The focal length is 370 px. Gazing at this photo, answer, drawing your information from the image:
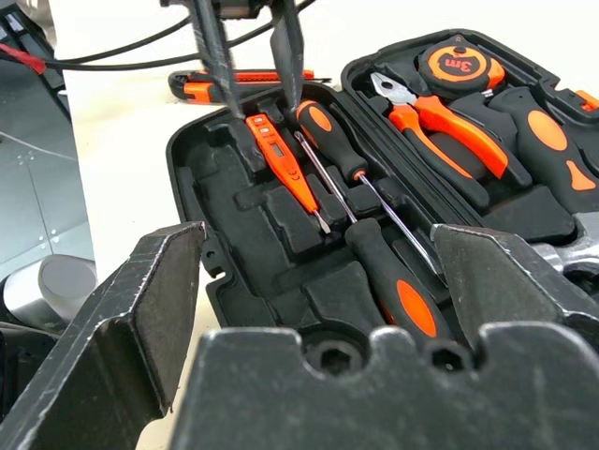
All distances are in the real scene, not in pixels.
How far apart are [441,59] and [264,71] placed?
5.98 inches

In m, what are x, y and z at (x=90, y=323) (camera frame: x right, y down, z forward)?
(-0.032, 0.016, 0.057)

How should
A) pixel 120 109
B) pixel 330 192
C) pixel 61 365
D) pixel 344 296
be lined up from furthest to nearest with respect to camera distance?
pixel 120 109 > pixel 330 192 > pixel 344 296 > pixel 61 365

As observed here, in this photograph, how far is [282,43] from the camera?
9.44 inches

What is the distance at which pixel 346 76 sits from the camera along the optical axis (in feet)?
0.980

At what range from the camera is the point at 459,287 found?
8.9 centimetres

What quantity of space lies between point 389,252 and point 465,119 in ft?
0.405

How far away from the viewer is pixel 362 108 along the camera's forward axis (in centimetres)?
27.4

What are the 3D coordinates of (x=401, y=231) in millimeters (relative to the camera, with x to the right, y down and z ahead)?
(66, 5, 229)

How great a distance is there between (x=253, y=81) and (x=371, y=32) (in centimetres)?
14.1

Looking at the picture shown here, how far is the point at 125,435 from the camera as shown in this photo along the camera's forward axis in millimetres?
62

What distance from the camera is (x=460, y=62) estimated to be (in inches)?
11.60

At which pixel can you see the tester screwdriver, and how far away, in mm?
(281,157), 260 mm

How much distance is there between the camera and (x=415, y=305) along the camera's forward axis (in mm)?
189

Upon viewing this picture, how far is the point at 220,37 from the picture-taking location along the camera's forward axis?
8.25 inches

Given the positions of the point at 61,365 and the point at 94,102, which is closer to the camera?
the point at 61,365

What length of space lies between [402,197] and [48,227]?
1442 millimetres

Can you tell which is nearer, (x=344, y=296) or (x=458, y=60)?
(x=344, y=296)
